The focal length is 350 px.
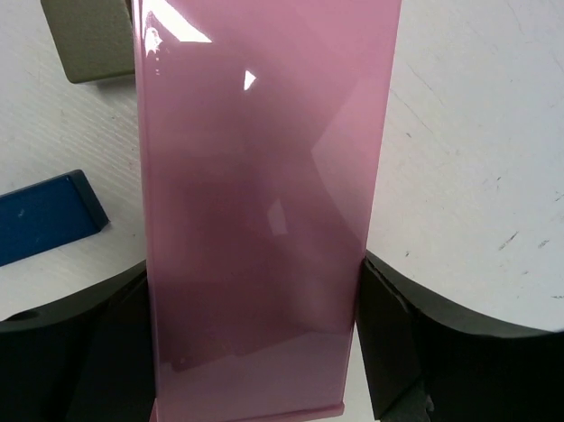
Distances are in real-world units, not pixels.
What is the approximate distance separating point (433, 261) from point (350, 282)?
0.11 m

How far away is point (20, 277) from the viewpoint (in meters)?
0.18

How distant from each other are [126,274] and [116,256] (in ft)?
0.27

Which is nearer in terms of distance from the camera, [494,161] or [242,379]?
[242,379]

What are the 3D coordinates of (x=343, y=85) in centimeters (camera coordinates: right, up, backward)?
(1.7, 3.5, -9.9)

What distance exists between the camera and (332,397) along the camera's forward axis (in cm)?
13.6

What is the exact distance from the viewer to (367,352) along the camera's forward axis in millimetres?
122

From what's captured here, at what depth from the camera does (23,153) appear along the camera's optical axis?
0.525 ft

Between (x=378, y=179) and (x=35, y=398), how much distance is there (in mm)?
166

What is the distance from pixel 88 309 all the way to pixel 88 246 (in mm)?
113

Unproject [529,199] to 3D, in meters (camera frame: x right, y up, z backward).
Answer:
(0.145, 0.007, -0.205)

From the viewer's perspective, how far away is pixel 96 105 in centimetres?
15.8

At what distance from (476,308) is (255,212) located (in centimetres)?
19.2

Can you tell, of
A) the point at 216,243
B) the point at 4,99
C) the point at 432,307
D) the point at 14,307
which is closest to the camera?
the point at 432,307

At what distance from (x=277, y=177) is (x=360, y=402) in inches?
7.99

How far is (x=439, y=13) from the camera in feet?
0.54

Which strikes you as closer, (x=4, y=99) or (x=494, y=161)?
(x=4, y=99)

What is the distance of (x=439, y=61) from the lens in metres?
0.17

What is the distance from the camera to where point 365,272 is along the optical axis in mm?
123

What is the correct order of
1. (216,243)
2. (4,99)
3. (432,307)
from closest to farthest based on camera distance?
(432,307)
(216,243)
(4,99)

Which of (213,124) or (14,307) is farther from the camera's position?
(14,307)

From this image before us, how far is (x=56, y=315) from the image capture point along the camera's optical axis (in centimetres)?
7.5

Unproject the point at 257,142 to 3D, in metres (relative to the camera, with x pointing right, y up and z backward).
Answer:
(-0.007, 0.019, -0.098)
